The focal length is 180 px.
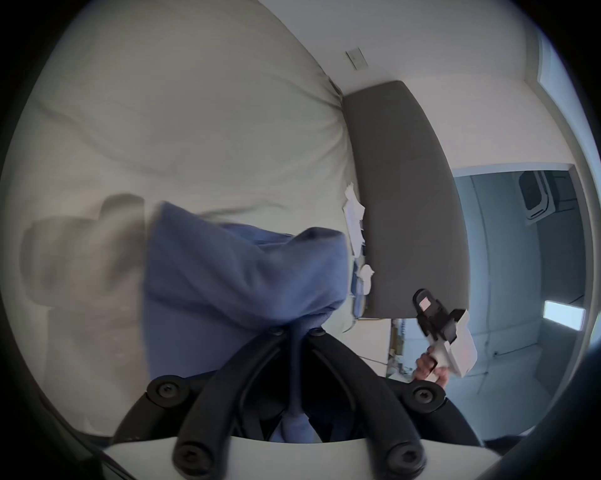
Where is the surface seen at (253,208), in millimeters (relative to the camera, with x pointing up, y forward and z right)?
(50, 266, -74)

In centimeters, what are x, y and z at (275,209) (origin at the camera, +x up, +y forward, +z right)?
(5.7, 31.1, -4.5)

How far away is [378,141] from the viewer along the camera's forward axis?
814 mm

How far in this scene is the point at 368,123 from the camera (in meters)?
0.862

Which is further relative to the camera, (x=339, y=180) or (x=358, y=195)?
(x=358, y=195)

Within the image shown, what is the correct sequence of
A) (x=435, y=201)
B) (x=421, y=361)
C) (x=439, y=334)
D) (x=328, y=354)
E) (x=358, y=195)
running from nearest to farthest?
(x=328, y=354) < (x=439, y=334) < (x=421, y=361) < (x=435, y=201) < (x=358, y=195)

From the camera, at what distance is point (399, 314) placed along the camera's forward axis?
0.649m

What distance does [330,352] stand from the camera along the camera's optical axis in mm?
66

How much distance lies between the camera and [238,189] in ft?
0.807

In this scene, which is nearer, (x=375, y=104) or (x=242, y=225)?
(x=242, y=225)

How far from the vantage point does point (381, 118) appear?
818mm

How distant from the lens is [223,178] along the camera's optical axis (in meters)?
0.224

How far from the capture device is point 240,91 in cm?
25.2

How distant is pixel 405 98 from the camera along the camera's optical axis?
28.87 inches

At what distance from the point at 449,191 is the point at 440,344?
2.252ft

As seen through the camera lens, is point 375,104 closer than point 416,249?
No

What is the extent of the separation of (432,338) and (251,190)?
0.405m

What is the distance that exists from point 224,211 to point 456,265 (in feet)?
2.694

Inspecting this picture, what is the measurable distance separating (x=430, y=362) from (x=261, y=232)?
1.267 feet

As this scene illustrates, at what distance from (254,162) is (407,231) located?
68.7cm

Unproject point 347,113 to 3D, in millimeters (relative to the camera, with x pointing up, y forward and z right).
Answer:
(842, 958, 311)

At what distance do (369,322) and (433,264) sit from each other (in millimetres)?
379

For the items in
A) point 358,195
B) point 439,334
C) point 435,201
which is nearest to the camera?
point 439,334
